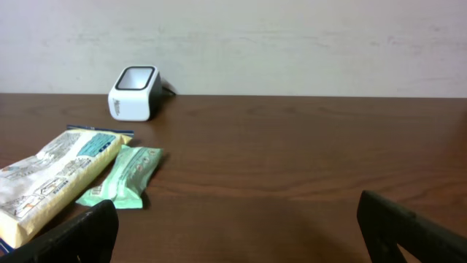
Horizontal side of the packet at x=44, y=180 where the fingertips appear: right
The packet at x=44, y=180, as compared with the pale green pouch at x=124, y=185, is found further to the left in the image.
